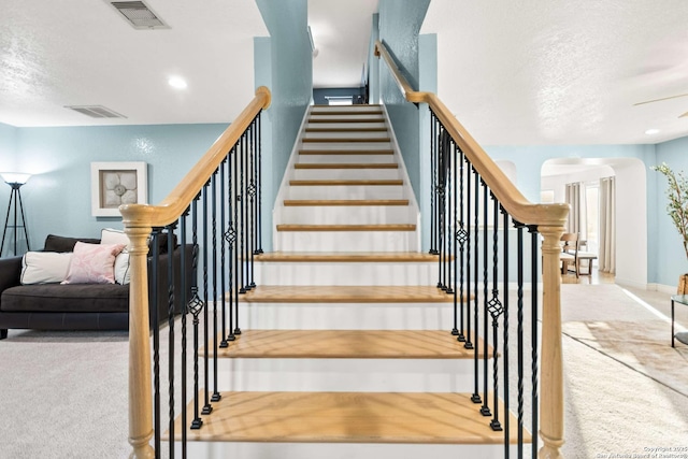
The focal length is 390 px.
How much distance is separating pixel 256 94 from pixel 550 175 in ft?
33.5

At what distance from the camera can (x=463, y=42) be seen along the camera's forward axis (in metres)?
2.64

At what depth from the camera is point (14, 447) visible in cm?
188

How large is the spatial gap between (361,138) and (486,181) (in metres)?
2.75

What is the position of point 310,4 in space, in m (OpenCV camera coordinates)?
(-0.52, -3.47, 5.97)

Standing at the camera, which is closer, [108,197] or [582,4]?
[582,4]

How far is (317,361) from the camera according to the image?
1.63 m

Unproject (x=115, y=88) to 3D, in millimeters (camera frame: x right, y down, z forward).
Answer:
(-2144, -1322, 3625)

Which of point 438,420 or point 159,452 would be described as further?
point 438,420

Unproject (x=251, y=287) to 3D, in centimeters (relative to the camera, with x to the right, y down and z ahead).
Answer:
(-51, 32, 213)

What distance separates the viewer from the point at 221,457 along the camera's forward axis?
4.43 feet

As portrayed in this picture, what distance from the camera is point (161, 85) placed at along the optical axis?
3582 mm

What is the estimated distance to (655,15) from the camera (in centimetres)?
221

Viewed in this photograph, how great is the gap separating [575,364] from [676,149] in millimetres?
4791

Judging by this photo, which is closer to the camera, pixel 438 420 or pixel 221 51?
pixel 438 420

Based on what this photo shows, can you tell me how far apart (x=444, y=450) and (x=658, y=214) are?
21.9 ft

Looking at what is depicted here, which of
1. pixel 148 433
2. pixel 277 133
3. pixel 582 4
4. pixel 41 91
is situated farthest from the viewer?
pixel 41 91

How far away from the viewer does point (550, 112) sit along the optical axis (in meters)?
4.33

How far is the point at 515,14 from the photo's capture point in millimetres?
2262

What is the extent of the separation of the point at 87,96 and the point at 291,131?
2.17 meters

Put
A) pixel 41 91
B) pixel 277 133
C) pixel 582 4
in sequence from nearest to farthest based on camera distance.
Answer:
pixel 582 4 → pixel 277 133 → pixel 41 91

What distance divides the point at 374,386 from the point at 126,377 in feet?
6.44

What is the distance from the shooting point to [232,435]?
1.34 meters
